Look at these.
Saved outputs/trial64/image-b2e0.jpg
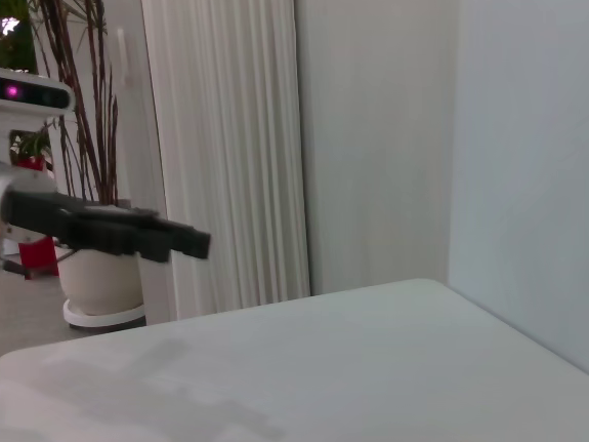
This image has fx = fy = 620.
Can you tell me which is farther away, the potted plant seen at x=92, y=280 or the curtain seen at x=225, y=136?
the potted plant

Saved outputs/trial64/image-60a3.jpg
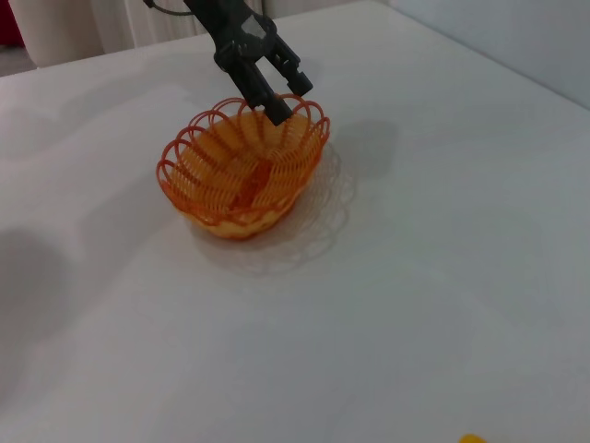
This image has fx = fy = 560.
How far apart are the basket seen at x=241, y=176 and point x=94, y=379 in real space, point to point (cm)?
about 22 cm

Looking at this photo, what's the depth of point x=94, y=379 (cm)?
about 33 cm

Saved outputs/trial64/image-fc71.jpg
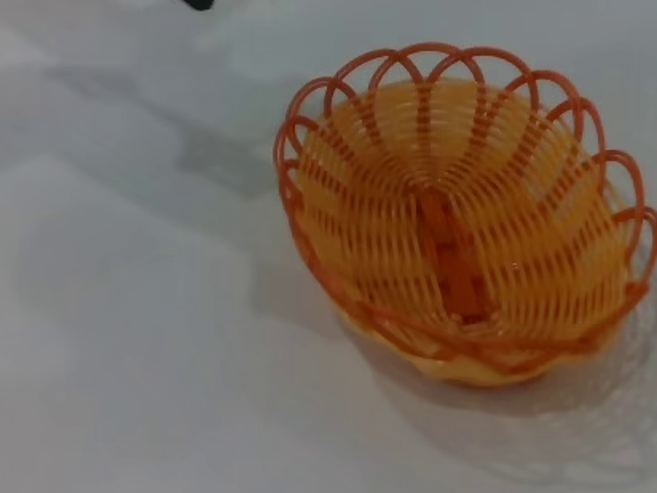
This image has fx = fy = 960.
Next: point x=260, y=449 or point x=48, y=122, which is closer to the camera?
point x=260, y=449

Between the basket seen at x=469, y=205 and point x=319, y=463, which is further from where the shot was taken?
the basket seen at x=469, y=205

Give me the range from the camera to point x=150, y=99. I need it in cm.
about 50 cm

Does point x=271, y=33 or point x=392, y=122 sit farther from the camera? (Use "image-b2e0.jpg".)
point x=271, y=33

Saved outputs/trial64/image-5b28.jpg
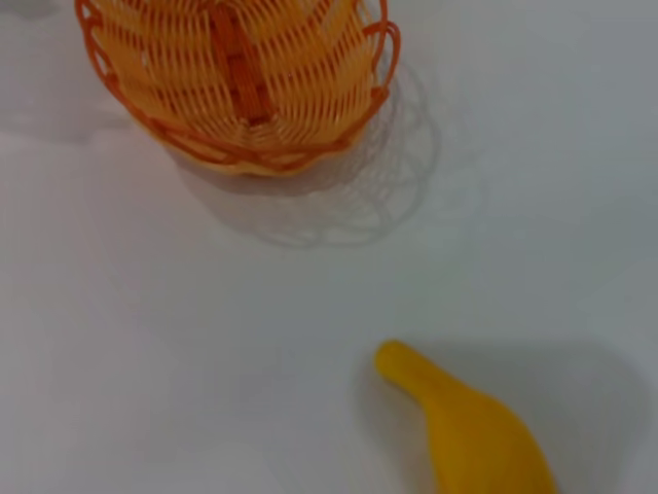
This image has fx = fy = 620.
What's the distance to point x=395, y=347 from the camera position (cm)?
about 22 cm

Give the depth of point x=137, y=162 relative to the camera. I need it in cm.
about 27 cm

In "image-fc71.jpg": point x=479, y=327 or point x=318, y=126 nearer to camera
point x=479, y=327

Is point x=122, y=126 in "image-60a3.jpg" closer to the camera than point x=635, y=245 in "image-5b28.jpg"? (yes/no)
no

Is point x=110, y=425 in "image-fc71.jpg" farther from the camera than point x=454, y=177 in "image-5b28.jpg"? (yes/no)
yes

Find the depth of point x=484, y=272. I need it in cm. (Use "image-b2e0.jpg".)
about 80 cm

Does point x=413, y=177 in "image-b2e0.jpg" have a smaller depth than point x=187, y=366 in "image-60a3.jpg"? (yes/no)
no

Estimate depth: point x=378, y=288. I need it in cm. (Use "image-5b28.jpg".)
about 25 cm

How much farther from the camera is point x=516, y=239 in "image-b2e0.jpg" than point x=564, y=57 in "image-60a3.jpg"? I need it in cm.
18 cm

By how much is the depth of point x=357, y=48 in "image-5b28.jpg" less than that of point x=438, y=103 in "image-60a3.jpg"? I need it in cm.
29 cm

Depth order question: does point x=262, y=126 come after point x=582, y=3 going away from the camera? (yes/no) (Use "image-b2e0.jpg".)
yes

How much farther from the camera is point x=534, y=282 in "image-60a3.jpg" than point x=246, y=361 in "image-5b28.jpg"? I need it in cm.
14 cm

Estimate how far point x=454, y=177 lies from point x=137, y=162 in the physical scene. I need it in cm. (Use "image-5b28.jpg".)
about 14 cm

